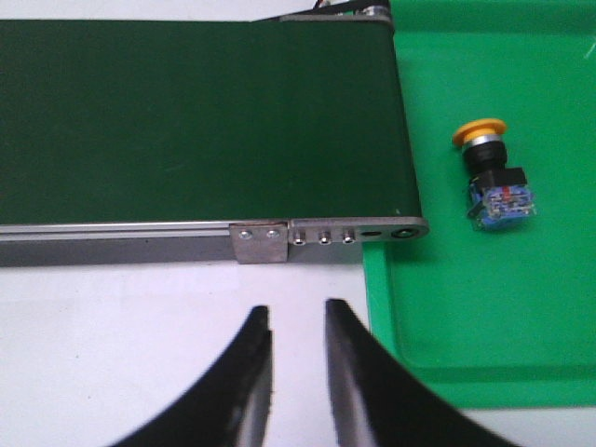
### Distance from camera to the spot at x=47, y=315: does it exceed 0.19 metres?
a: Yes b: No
a: Yes

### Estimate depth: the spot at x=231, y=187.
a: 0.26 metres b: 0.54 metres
a: 0.26 metres

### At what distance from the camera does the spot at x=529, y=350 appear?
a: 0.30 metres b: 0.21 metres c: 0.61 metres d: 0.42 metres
a: 0.30 metres

